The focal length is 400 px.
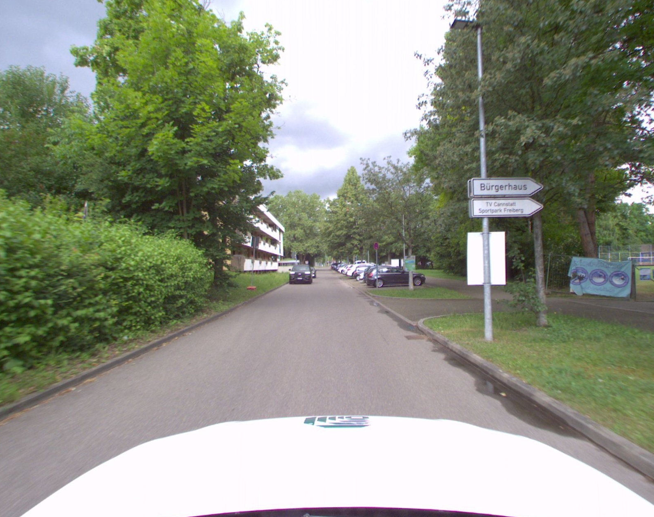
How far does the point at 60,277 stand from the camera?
19.6ft

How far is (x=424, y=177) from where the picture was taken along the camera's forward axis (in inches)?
801

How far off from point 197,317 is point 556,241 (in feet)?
68.5

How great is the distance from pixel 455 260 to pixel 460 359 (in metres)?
26.9

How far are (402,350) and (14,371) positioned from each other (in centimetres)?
578

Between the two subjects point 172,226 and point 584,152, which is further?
point 172,226

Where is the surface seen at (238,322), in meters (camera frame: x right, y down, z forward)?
(-2.53, 1.81, 11.33)

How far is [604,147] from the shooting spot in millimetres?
7223

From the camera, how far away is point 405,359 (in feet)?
22.0

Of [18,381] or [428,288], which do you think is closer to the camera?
[18,381]

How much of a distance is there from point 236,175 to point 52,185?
7.49 metres

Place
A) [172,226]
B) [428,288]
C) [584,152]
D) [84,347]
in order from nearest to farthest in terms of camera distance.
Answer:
[84,347]
[584,152]
[172,226]
[428,288]

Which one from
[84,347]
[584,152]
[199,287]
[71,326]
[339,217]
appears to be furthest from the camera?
[339,217]

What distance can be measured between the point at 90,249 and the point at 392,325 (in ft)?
23.4

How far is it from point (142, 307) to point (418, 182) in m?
16.1

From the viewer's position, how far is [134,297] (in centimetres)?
793

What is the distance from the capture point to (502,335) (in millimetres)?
8016

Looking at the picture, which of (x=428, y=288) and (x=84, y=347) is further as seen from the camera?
(x=428, y=288)

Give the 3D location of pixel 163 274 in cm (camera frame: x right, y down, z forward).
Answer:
(-380, 36, 929)

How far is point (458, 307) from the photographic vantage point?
1446 cm

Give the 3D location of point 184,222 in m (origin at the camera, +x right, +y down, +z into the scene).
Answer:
(-5.04, -1.26, 14.14)

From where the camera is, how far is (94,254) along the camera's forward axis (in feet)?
23.2

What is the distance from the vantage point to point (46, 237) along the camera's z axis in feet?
18.1
